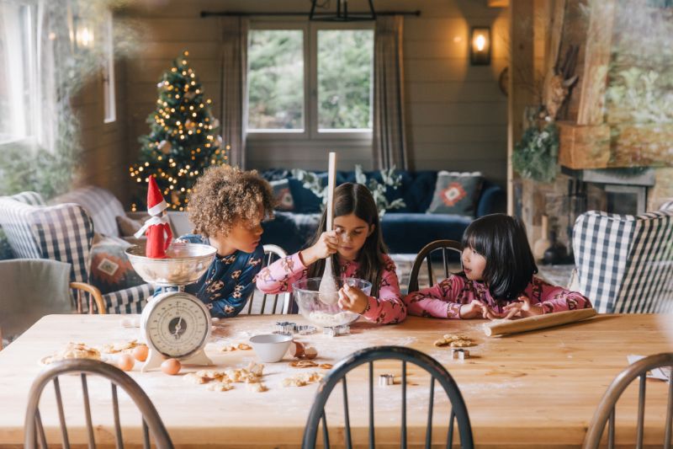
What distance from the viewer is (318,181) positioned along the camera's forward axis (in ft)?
15.0

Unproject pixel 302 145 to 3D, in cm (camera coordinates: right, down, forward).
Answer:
(-31, -72, 703)

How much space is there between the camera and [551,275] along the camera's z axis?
17.1 feet

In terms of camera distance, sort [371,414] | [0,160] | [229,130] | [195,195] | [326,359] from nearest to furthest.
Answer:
1. [371,414]
2. [326,359]
3. [195,195]
4. [0,160]
5. [229,130]

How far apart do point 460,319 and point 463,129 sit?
5.21 meters

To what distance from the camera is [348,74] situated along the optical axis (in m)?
6.99

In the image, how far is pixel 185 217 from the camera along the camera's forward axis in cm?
543

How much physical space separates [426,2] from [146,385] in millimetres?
5934

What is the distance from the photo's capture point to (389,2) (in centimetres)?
686

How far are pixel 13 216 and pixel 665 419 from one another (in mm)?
2854

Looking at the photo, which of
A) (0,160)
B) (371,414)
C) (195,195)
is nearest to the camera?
(371,414)

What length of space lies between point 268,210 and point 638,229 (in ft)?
4.82

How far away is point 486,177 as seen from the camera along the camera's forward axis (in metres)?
7.06

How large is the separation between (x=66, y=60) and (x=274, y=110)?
228 centimetres

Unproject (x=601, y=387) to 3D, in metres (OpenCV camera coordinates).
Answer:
(0.51, 0.32, 1.51)

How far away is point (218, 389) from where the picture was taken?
4.83ft

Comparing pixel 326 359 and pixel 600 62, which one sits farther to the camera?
pixel 600 62

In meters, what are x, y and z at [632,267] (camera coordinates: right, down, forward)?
(1.10, 0.16, 2.88)

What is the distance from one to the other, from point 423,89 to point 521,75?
1.32 metres

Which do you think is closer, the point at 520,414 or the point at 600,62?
the point at 520,414

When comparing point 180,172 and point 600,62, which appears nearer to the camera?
point 600,62

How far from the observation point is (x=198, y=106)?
584 cm

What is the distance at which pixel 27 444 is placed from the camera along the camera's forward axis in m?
1.22
